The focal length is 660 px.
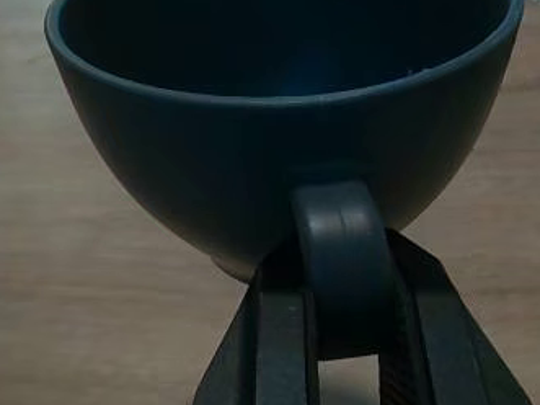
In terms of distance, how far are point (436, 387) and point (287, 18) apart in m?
0.12

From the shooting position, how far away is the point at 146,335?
23.6 centimetres

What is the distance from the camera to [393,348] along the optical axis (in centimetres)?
8.7

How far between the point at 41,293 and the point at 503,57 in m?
0.20

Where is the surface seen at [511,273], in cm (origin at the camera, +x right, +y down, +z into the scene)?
(9.4, 2.7, 26.2)

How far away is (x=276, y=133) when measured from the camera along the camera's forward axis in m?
0.09

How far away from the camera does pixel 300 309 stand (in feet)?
0.27

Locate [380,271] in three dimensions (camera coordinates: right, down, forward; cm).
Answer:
(1.4, 0.9, 8.6)

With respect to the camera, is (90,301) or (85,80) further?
(90,301)

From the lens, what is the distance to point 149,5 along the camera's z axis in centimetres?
15.3

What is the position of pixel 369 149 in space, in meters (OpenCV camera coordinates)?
(0.014, -0.008, 0.096)

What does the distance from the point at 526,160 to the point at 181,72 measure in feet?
0.72

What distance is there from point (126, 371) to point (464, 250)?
14.1cm

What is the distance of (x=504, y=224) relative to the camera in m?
0.29

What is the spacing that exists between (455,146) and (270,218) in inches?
1.39

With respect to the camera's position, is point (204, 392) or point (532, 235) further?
point (532, 235)

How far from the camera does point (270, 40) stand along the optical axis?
0.17 metres

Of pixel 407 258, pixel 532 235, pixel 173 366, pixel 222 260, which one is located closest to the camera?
pixel 407 258

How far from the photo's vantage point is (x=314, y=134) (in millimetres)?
90

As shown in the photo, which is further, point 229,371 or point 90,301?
point 90,301

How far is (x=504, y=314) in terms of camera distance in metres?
0.24

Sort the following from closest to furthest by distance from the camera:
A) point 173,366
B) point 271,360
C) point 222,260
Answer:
1. point 271,360
2. point 222,260
3. point 173,366

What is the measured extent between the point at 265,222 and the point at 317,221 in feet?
0.06
